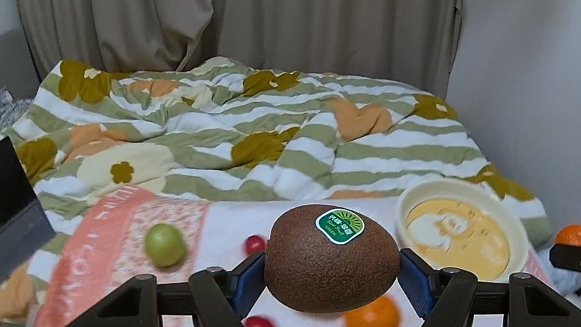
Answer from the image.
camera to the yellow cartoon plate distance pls 45.3 cm.
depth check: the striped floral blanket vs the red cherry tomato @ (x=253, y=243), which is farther The striped floral blanket.
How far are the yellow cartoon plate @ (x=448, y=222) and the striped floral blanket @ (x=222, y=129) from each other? 69.2 cm.
